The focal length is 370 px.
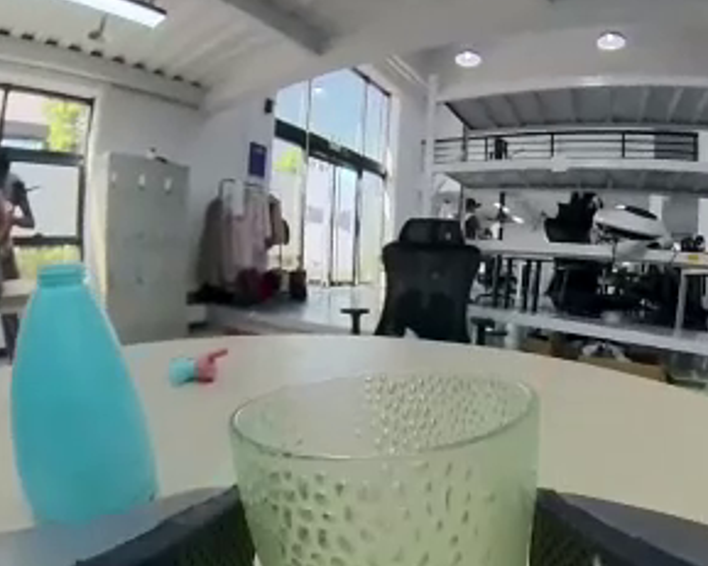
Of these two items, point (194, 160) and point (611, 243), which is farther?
point (194, 160)

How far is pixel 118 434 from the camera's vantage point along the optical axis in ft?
0.55

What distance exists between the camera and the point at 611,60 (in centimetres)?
510.5

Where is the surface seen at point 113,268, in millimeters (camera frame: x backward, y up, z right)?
(-3219, 165, -2280)

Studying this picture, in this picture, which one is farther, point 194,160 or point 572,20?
point 194,160

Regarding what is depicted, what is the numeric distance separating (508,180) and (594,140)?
5950 mm

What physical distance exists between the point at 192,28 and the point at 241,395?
3723 millimetres

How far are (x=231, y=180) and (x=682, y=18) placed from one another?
4759 millimetres

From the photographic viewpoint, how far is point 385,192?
24.227 ft

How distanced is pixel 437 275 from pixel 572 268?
3.913 ft

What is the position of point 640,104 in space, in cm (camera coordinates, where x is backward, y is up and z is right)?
(-156.9, 100.6, 152.1)

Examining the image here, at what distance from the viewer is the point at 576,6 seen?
74.64 inches

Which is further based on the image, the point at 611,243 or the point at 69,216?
the point at 69,216

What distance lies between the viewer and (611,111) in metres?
1.75

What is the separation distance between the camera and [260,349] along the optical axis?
566mm

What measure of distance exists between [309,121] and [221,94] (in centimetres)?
205.7

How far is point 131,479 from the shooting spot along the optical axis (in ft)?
0.55

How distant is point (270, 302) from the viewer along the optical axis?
4.84m

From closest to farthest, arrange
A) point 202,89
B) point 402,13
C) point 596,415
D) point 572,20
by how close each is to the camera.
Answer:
point 596,415 < point 572,20 < point 402,13 < point 202,89

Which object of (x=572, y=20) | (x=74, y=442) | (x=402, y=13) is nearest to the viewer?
(x=74, y=442)

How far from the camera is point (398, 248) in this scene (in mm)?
1919

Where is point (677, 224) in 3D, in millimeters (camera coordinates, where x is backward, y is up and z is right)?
(-5322, 1193, 5880)

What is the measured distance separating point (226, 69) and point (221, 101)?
0.38 meters
